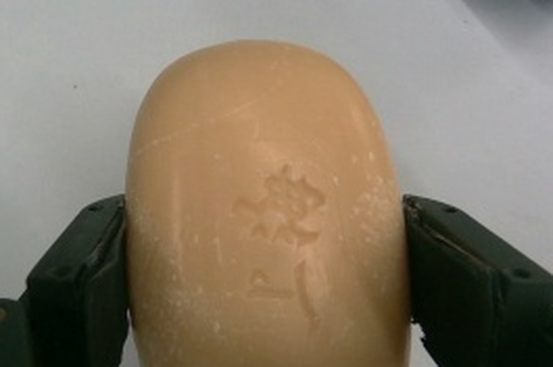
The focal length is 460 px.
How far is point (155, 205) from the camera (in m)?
0.08
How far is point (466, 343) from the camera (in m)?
0.07
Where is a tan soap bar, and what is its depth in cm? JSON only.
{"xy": [268, 265], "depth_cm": 7.6}
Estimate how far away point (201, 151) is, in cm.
8.2
